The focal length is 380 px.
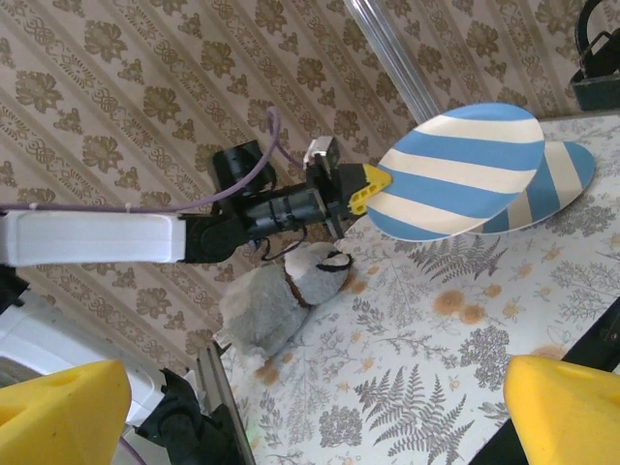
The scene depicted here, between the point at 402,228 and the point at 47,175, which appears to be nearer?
the point at 402,228

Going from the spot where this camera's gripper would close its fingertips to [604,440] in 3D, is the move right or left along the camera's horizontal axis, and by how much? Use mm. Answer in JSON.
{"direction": "right", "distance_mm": 49}

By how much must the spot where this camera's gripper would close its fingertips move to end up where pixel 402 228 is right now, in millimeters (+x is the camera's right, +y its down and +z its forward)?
(96, -40, 316)

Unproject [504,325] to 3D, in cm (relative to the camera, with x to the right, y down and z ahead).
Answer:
(20.9, 10.2, 41.0)

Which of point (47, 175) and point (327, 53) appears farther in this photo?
point (327, 53)

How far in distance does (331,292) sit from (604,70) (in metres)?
0.49

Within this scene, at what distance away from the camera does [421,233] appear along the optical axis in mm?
388

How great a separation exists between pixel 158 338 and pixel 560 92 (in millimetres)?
883

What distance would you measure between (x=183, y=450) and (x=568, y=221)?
1.799ft

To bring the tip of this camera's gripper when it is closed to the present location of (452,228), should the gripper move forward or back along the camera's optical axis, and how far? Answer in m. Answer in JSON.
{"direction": "forward", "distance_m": 0.275}

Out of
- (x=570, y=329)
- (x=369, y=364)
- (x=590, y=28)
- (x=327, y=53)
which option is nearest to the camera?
(x=570, y=329)

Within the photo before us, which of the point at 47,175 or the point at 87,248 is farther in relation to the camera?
the point at 47,175

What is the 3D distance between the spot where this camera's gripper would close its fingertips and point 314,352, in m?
0.51

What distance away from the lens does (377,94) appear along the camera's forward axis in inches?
34.40

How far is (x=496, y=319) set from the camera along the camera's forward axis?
0.42 metres

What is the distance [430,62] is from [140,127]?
2.000 ft

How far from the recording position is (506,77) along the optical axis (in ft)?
2.28

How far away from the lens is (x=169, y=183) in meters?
0.74

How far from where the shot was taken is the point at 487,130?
1.386 feet

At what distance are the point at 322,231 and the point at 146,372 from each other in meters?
0.51

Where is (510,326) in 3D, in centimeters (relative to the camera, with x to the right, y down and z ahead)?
(21.3, 10.2, 40.5)

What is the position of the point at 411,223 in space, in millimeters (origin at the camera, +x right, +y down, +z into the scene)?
(106, -10, 407)

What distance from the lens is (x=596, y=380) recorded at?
0.248 feet

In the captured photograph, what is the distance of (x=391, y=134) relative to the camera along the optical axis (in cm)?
90.6

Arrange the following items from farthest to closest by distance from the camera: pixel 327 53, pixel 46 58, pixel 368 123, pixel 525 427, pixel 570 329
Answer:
pixel 368 123, pixel 327 53, pixel 46 58, pixel 570 329, pixel 525 427

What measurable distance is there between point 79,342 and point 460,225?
0.42 meters

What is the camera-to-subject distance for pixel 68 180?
0.68m
